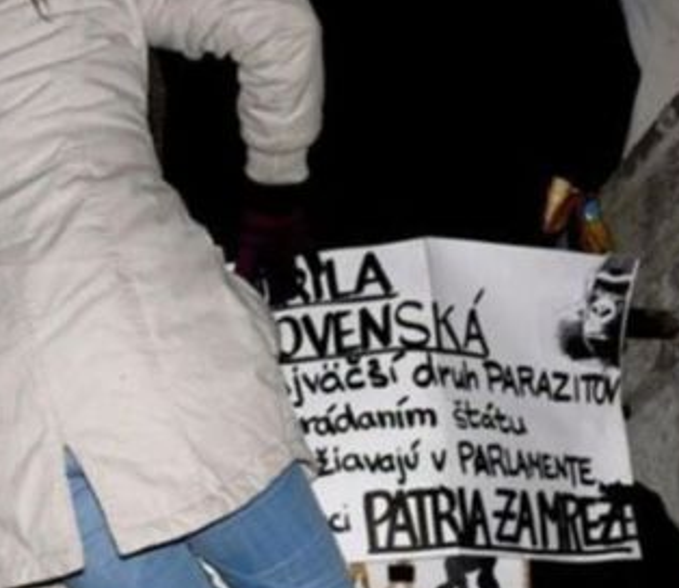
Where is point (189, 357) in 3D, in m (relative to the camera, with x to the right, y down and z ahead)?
(-0.24, 0.10, 2.58)

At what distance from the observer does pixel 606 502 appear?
363 centimetres

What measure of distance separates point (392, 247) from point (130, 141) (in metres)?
1.02

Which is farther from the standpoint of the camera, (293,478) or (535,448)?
(535,448)

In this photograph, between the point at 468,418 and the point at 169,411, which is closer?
the point at 169,411

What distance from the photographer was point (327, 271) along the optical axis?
146 inches

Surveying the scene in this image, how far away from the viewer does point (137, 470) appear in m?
2.50

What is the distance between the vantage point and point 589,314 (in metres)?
3.73

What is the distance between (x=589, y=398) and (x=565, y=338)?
15 centimetres

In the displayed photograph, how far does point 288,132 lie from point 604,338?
1.14 metres

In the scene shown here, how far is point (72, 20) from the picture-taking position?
2.85 metres

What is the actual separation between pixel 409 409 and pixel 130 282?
111cm

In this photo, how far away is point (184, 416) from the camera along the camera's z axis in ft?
8.31

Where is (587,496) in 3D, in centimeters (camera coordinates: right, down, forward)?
(57, 46, 363)

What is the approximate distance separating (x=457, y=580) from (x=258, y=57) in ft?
4.45

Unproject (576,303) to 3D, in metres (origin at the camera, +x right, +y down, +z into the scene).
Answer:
(0.56, 0.02, 3.76)

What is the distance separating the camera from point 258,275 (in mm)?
3097

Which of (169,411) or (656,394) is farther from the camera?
(656,394)

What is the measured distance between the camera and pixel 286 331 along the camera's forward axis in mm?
3680

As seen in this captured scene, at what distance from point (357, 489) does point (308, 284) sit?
20.0 inches

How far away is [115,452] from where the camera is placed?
2.51 meters
